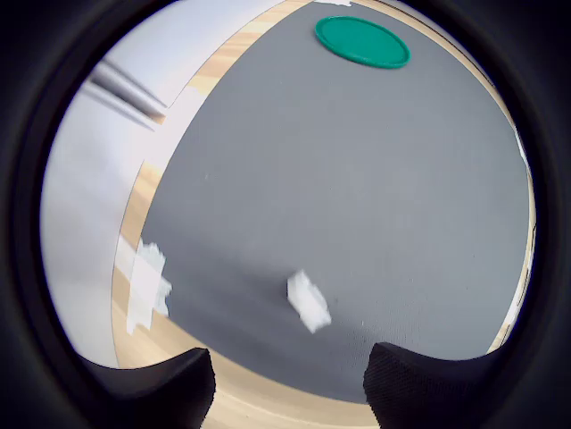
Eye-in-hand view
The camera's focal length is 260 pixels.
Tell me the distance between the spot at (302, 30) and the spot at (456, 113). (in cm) 15.0 cm.
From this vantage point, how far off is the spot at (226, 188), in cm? 14.9 cm.
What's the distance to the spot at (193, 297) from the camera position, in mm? 149 mm.
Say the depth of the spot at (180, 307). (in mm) 150 mm.
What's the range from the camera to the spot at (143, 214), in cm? 15.7 cm.
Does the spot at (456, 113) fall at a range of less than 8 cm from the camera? No.
